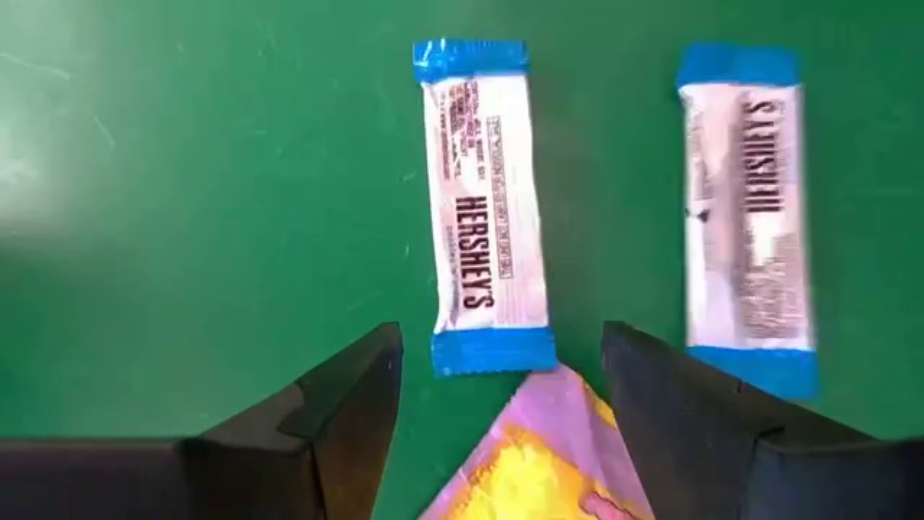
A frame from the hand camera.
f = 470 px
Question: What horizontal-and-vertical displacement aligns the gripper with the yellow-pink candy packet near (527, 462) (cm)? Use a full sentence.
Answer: To line the gripper up with the yellow-pink candy packet near (527, 462), it should move 0.7 cm right and 3.7 cm down.

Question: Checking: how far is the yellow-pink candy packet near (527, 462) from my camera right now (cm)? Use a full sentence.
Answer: The camera's distance to the yellow-pink candy packet near (527, 462) comes out to 12.4 cm.

